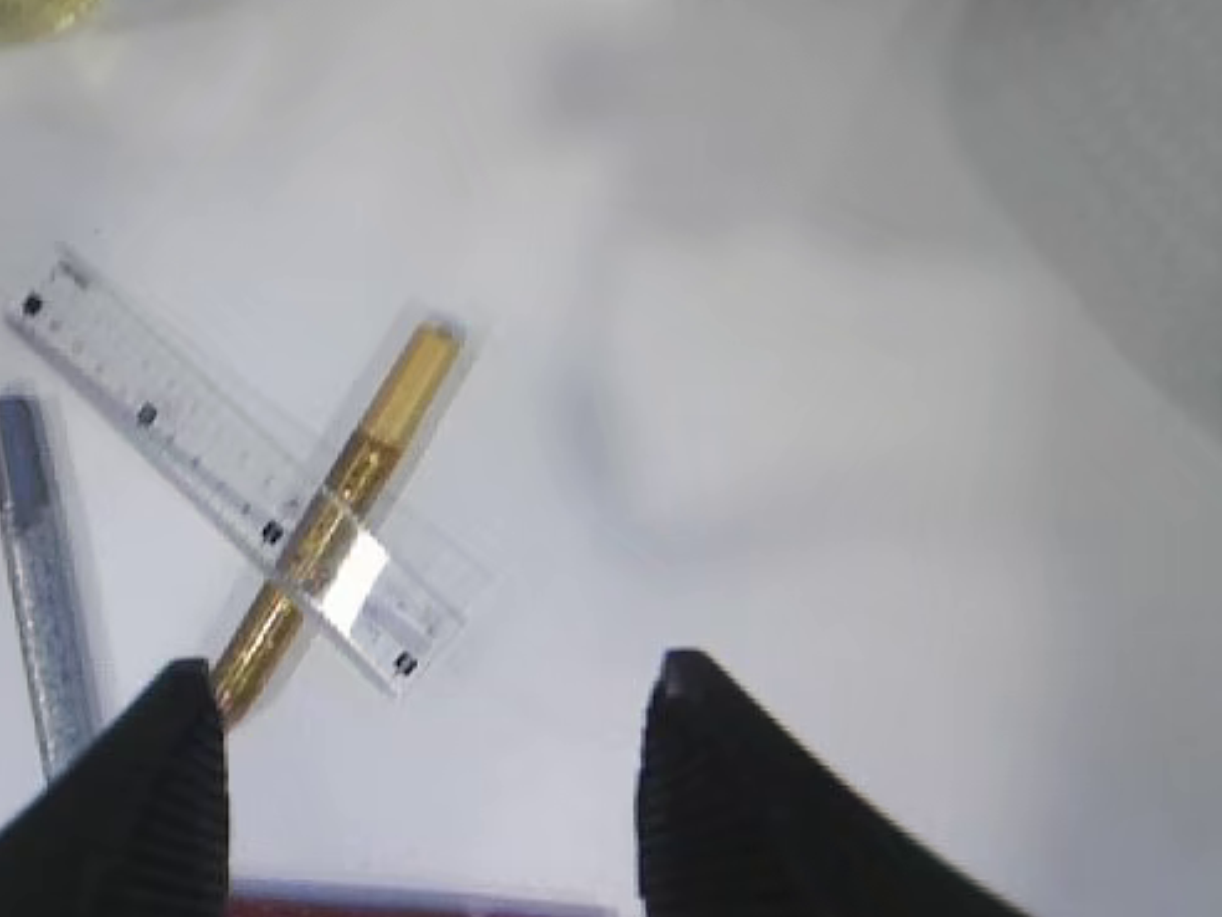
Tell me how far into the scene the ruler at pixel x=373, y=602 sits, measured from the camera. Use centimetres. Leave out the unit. 32.8
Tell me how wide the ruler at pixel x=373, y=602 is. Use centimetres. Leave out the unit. 2.9
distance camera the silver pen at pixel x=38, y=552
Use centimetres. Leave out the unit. 34.1
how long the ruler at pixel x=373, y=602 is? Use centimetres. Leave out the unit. 15.5
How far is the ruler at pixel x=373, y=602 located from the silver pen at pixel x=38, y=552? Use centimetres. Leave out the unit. 9.6
